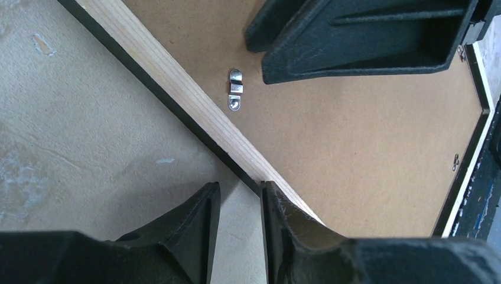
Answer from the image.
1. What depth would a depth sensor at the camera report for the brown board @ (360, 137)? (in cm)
21.8 centimetres
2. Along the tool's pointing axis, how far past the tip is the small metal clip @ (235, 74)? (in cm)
4.8 centimetres
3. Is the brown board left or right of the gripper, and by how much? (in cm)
right 9.9 centimetres
